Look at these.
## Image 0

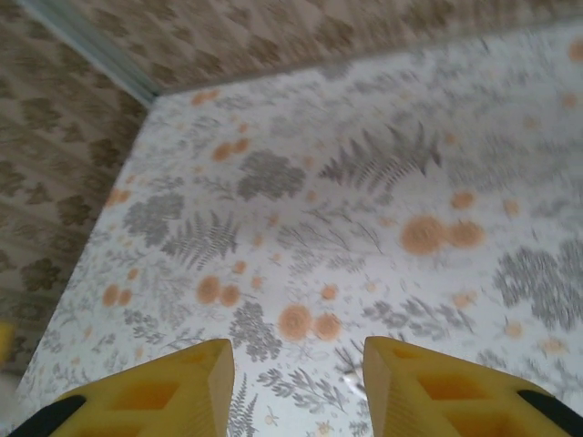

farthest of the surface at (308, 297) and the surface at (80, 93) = surface at (80, 93)
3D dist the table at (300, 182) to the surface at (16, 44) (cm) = 59.8
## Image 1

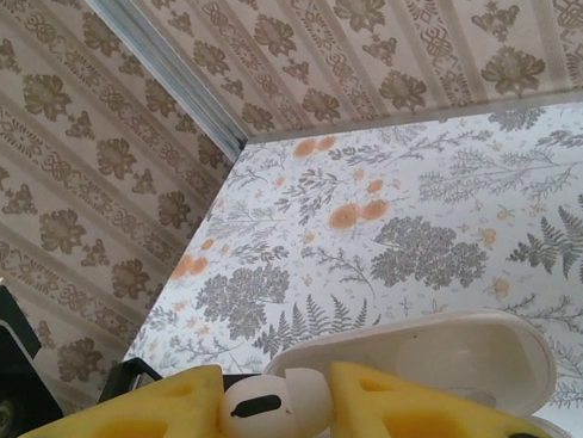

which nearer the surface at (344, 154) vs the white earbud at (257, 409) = white earbud at (257, 409)
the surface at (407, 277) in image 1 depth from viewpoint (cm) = 48.8
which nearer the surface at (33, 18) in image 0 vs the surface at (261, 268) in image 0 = surface at (261, 268) in image 0
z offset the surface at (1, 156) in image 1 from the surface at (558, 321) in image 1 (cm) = 21.9
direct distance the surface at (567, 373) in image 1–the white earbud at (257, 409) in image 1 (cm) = 36.0
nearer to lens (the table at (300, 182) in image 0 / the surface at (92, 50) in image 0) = table at (300, 182) in image 0
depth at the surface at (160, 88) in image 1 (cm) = 78.7
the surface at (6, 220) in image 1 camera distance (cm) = 61.0
